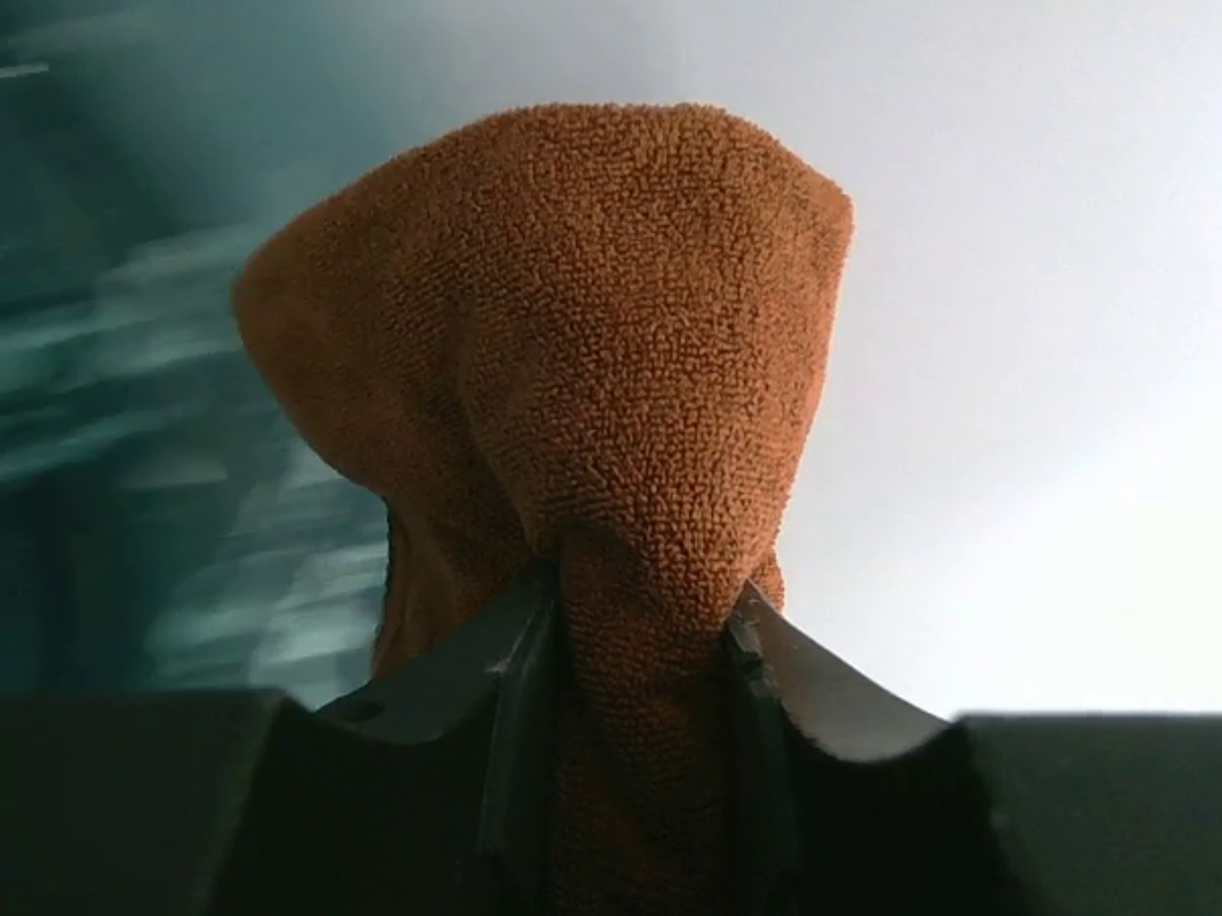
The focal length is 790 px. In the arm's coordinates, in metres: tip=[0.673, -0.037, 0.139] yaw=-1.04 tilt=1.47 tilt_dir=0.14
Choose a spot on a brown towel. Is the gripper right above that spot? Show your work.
Brown towel: at (548, 329)
Going straight down, the gripper lands at: (113, 596)
Error right in the picture: about -0.049 m (measured in the arm's xy plane; from this camera angle, the point appears right of the landing spot)
Error up in the picture: about 0.027 m
Picture right, in the arm's axes = (cos(yaw), sin(yaw)) = (cos(-1.04), sin(-1.04)) = (0.506, -0.862)
Picture up, in the arm's axes = (-sin(yaw), cos(yaw)) = (0.862, 0.506)
Move = error right * picture right + error up * picture up = -0.049 * (0.506, -0.862) + 0.027 * (0.862, 0.506) = (-0.002, 0.056) m
New position = tip + move = (0.673, -0.037) + (-0.002, 0.056) = (0.671, 0.019) m
Length of the move = sqrt((-0.002)^2 + 0.056^2) = 0.056 m
Lined up (within 0.02 m)? 0.056 >= 0.02, so no
